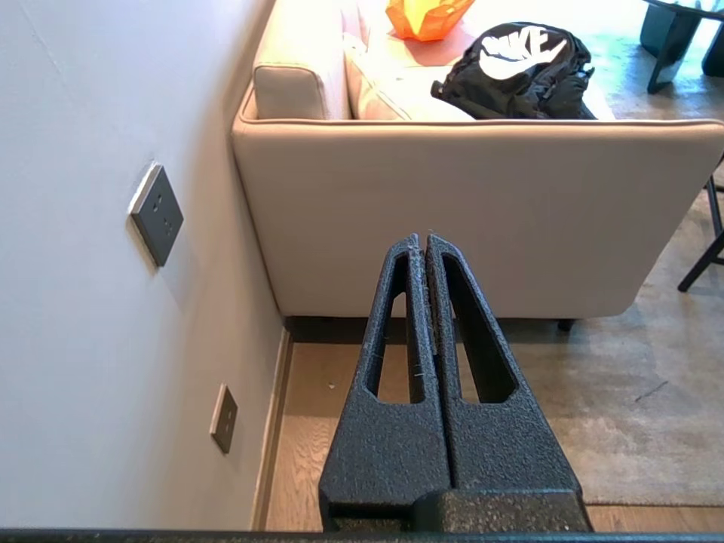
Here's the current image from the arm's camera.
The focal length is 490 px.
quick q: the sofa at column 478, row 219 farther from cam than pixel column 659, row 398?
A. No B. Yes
A.
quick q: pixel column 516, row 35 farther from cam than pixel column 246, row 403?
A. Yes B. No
A.
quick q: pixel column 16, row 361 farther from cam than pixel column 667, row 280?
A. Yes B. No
B.
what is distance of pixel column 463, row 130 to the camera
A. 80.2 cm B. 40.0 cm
A.
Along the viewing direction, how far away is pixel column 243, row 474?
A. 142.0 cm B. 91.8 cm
B.
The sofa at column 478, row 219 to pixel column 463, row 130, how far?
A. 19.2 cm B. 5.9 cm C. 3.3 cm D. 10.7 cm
A.
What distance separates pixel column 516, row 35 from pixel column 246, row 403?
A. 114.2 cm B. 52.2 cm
A.
